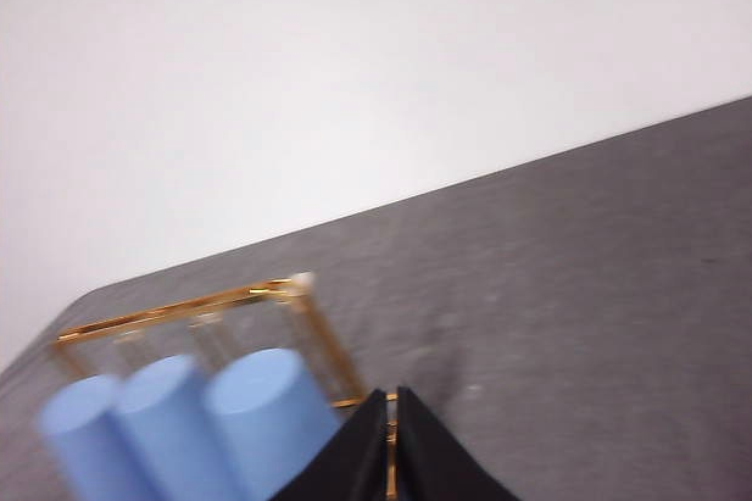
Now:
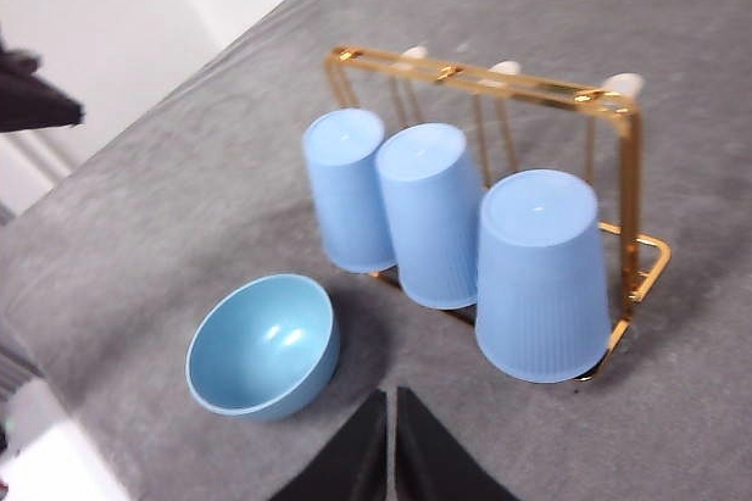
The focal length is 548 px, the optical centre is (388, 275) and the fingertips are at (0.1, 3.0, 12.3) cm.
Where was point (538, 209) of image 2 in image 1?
[258, 379]
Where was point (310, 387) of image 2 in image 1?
out of view
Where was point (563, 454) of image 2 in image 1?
out of view
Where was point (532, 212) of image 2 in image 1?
[253, 383]
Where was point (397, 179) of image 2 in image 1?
[136, 409]
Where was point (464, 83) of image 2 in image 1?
[178, 314]
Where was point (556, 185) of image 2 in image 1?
[267, 358]
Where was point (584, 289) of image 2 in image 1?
[319, 432]
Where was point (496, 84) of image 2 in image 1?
[205, 307]
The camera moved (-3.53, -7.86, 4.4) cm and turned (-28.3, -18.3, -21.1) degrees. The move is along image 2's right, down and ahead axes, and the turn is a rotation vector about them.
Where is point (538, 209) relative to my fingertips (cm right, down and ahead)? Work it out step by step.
In image 1: (258, 379)
Lens distortion: small
Without the rotation = (258, 379) rotated by (28.3, 18.3, 21.1) degrees = (456, 84)
Disparity in y = 84 − 209 = -125 px
Pixels from centre = 84 − 275 = -191 px
Depth = (focal length × move down − pixels from centre × move ahead) ÷ disparity = (548 × (-7.86) − (-191) × 4.4) ÷ (-125) = (-4307.28 − (-840.4)) ÷ (-125) = -3466.88 ÷ (-125) = 27.7 cm
Right of the camera = (x − centre x) × depth ÷ focal length = (538 − 388) × 27.7 ÷ 548 = 7.6 cm
Down from the camera = (y − centre y) × depth ÷ focal length = (209 − 275) × 27.7 ÷ 548 = -3.3 cm
From the fingertips = (right, down, depth) − fingertips = (7.6, -3.3, 27.7) − (0.1, 3.0, 12.3) = (7.5, -6.3, 15.4) cm
Between the fingers? no
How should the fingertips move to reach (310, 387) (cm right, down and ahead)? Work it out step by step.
In image 1: out of view, so can't triangulate
Estimated depth ≈ 38.2 cm
Right of the camera = (x − centre x) × depth ÷ focal length = (310 − 388) × 38.2 ÷ 548 = -5.4 cm
Down from the camera = (y − centre y) × depth ÷ focal length = (387 − 275) × 38.2 ÷ 548 = 7.8 cm
From the fingertips = (right, down, depth) − fingertips = (-5.4, 7.8, 38.2) − (0.1, 3.0, 12.3) = (-5.5, 4.8, 25.9) cm
Between the fingers? no
